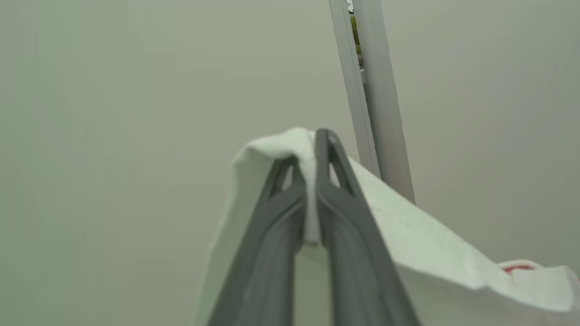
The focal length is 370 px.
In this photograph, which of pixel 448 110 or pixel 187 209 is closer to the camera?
pixel 187 209

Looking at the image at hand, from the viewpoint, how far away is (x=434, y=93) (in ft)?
1.736

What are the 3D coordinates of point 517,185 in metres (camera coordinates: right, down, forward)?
(0.384, 0.039, 0.588)

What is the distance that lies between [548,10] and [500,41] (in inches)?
4.92

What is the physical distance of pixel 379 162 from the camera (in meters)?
0.523

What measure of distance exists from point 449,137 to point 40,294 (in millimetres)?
561

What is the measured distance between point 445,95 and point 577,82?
0.289 meters

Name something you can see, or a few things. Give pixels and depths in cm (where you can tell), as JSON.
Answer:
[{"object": "white sleeve", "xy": [484, 307]}, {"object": "metal post", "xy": [369, 46], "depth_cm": 49.7}]

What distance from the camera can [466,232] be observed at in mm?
574

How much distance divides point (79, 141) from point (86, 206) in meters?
0.073

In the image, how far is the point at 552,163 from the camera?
0.602 m

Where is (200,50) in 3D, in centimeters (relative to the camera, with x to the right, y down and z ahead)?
(-11.0, -13.8, 43.5)

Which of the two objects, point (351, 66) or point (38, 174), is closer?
point (38, 174)

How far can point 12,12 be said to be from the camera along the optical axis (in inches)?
15.09

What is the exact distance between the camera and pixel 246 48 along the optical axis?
44.8 cm

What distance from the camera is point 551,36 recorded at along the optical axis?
569 millimetres

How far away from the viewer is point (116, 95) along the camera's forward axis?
41.9cm

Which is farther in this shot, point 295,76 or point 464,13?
point 464,13
